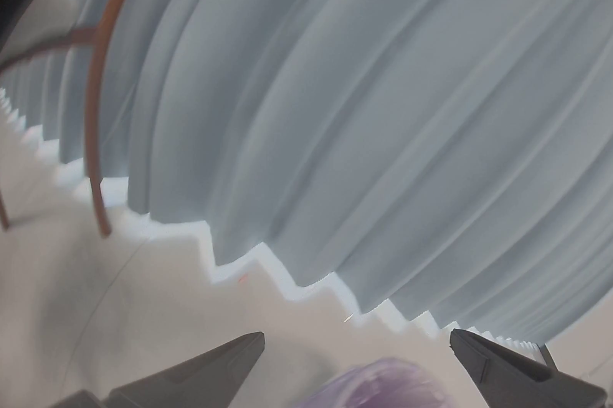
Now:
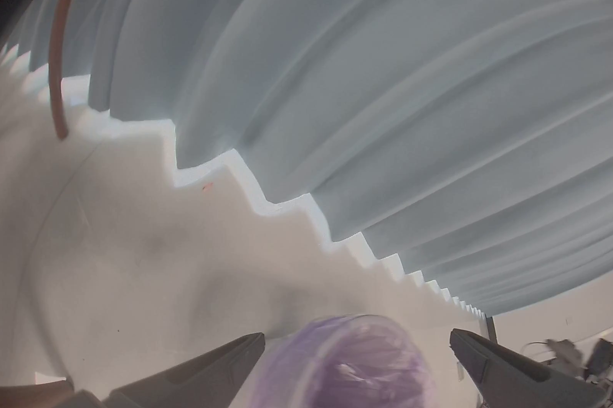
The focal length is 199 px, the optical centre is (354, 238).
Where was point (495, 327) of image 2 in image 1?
[550, 354]
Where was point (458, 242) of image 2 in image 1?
[483, 285]
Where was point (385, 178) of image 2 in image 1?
[399, 246]
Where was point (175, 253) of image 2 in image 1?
[221, 340]
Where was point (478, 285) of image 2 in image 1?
[518, 319]
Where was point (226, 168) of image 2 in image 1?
[257, 262]
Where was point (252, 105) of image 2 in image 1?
[273, 205]
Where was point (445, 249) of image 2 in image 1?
[472, 295]
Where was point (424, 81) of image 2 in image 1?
[409, 160]
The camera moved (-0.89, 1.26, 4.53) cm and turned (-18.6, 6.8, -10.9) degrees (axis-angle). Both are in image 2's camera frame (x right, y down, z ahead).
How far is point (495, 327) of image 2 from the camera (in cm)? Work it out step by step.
In image 1: (550, 354)
Lens distortion: too large to triangulate
Depth by eye: about 198.7 cm
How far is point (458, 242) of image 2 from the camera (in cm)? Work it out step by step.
In image 1: (483, 285)
Lens distortion: too large to triangulate
Depth by eye: about 64.3 cm
